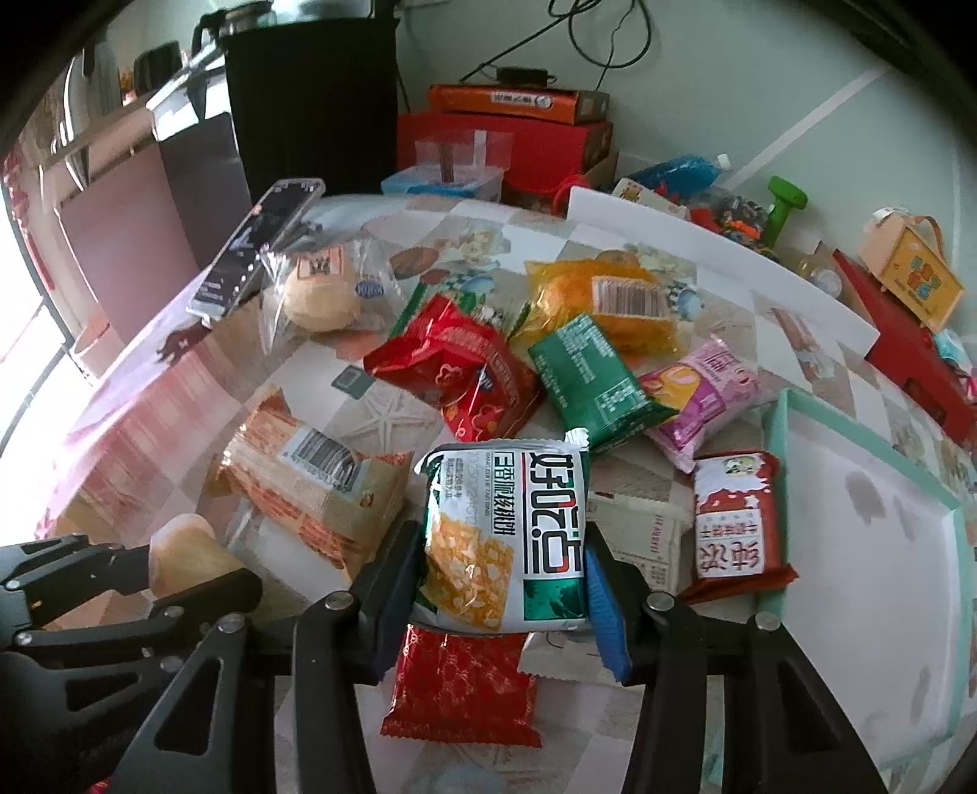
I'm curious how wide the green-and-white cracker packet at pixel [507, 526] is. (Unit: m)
0.047

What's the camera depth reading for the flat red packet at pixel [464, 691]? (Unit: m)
0.115

